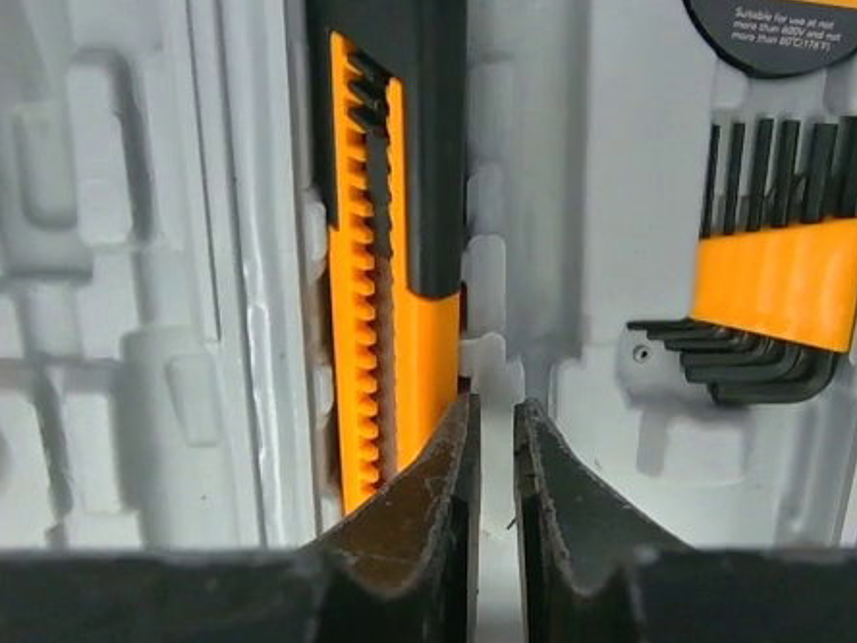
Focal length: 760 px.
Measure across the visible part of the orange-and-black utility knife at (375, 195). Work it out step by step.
True size ≈ 2.6 cm
Opposite edges: (323, 195), (462, 195)
Size in the image = 462 - 323 = 139 px
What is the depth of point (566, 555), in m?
0.076
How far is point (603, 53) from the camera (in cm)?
13.8
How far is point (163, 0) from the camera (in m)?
0.126
